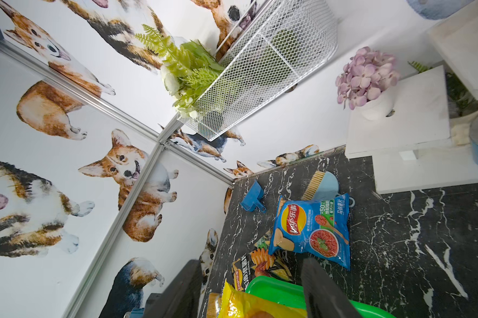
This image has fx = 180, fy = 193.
With depth held fixed, what translation aligns the gripper with the green basket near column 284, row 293?
Answer: 77 mm right, 375 mm down
